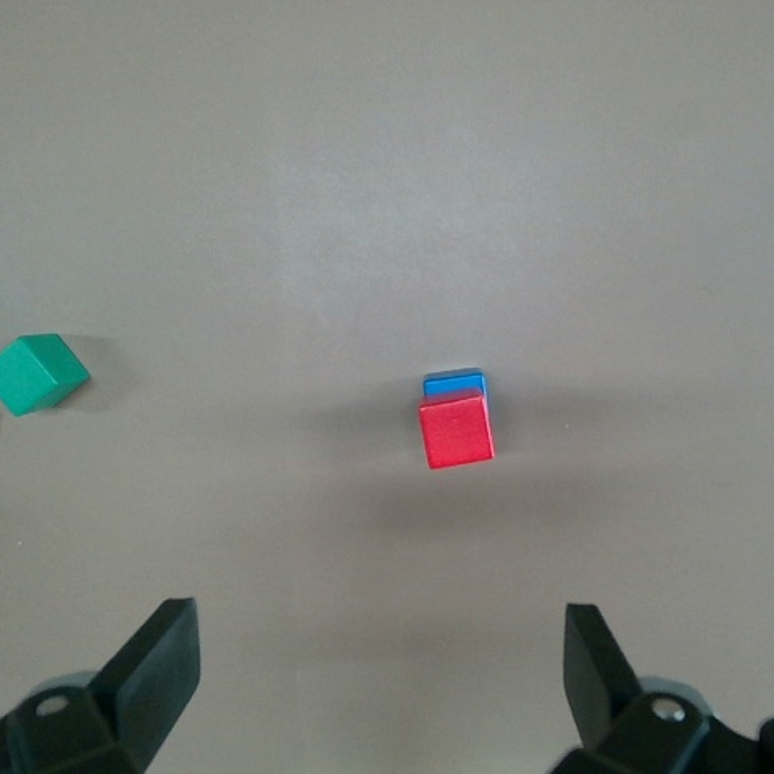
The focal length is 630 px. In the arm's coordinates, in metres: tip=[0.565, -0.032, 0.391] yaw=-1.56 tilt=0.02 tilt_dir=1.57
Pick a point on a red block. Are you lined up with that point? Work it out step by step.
Red block: pixel (453, 418)
Where the gripper would land: (419, 423)
Error right in the picture ≈ 0.026 m
Error up in the picture ≈ 0.004 m
Picture right, in the arm's axes = (cos(yaw), sin(yaw)) = (cos(-1.56), sin(-1.56)) = (0.011, -1.000)
Picture up, in the arm's axes = (-sin(yaw), cos(yaw)) = (1.000, 0.011)
Move = error right · picture right + error up · picture up = 0.026 · (0.011, -1.000) + 0.004 · (1.000, 0.011) = (0.004, -0.026) m
Target = tip + move = (0.565, -0.032) + (0.004, -0.026) = (0.569, -0.058) m
Length of the move = √(0.004² + (-0.026)²) = 0.026 m
Lined up (within 0.02 m)? 0.026 ≥ 0.02, so no
